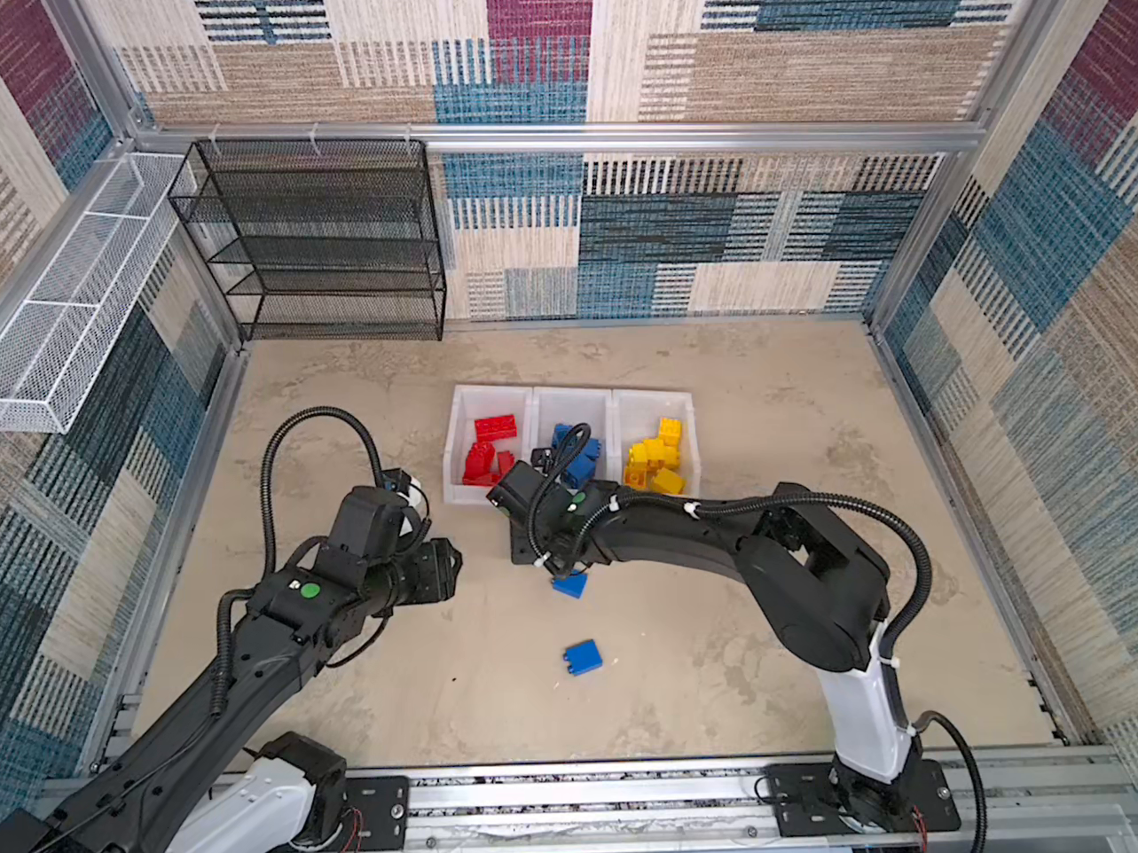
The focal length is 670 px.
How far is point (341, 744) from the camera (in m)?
0.80
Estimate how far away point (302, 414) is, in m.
0.67
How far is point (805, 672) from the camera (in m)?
0.85
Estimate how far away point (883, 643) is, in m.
0.55
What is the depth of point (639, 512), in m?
0.64
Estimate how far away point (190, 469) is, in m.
1.10
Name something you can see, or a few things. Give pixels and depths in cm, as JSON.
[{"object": "blue brick", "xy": [581, 658], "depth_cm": 85.2}, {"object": "black wire shelf rack", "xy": [306, 239], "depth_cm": 111.8}]
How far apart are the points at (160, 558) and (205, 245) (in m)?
0.50
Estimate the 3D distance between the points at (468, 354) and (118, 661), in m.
0.68
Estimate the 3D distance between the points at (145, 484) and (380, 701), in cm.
47.9
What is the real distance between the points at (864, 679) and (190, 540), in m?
0.88
